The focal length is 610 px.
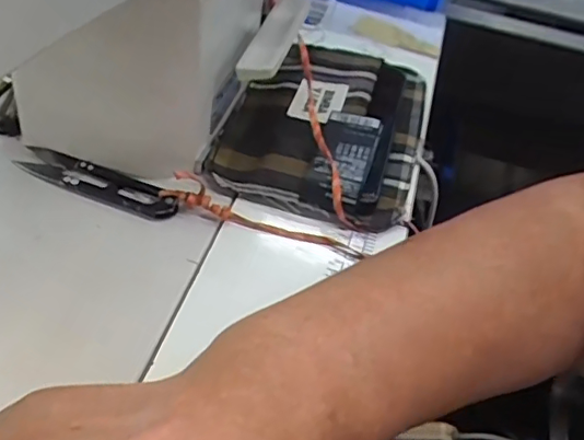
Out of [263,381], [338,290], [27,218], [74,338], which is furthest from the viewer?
[27,218]

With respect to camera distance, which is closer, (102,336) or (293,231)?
(102,336)

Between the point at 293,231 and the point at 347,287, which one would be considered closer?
the point at 347,287

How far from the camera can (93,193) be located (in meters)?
0.356

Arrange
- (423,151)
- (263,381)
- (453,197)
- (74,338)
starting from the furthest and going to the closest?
(453,197), (423,151), (74,338), (263,381)

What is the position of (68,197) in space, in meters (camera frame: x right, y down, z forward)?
(-0.129, -0.013, 0.353)

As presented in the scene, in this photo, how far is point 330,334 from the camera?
0.237m

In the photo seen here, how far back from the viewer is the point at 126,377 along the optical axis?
0.295m

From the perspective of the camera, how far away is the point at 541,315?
0.910ft

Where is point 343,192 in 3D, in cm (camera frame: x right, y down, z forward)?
(3.1, -1.7, 36.8)

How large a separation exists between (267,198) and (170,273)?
0.250ft

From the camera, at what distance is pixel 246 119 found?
416mm

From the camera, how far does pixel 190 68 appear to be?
13.26 inches

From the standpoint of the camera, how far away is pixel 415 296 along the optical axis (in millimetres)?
259

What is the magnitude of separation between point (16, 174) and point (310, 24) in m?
0.300

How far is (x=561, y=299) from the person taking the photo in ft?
0.922

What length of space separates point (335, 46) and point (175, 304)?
11.40 inches

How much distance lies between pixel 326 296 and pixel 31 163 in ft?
0.699

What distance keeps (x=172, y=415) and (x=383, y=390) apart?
8.2cm

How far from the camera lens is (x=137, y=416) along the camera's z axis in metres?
0.203

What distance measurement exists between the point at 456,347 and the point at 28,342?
20.0 cm

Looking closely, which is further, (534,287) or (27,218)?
(27,218)

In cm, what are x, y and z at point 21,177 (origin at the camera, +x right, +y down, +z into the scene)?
(-15.9, -2.5, 35.9)
